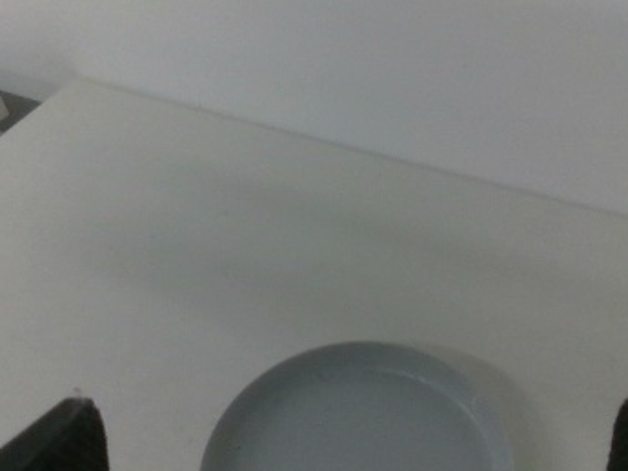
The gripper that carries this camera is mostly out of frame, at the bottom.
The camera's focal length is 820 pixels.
From the fingertips, the distance to the grey bowl at 359,470 comes to 40.7cm.
